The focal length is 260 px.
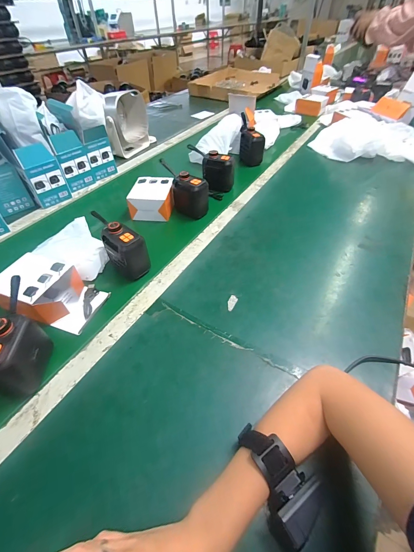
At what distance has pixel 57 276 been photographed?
46.3 cm

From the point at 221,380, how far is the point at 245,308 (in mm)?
138

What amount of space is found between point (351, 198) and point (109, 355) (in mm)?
734

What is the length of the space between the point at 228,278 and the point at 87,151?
58.6 cm

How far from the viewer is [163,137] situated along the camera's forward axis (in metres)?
1.086

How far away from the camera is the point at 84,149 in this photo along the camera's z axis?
74.4 cm

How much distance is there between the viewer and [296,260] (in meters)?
0.550

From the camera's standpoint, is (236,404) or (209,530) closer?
(209,530)

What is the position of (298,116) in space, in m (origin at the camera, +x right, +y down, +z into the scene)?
(0.409, -0.714, 1.159)

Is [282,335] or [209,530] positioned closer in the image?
[209,530]

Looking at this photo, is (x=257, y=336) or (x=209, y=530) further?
(x=257, y=336)

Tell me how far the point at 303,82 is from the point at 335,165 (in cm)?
104.5

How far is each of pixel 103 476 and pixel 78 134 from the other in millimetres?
787

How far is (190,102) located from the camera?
155.4 cm

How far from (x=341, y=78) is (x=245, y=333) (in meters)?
2.300

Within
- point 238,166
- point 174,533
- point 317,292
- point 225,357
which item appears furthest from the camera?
point 238,166

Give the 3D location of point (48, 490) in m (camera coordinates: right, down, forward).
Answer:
(-0.181, 0.245, 0.296)

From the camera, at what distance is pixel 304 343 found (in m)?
0.419

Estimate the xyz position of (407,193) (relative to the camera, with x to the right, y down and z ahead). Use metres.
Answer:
(0.537, -0.222, 0.692)

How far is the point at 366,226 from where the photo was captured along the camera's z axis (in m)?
0.624

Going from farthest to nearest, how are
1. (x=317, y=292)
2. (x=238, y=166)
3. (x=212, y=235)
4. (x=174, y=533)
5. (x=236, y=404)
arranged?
(x=238, y=166) → (x=212, y=235) → (x=317, y=292) → (x=236, y=404) → (x=174, y=533)

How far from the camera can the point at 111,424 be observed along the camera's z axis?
34.2 cm

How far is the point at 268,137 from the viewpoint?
1.023 meters
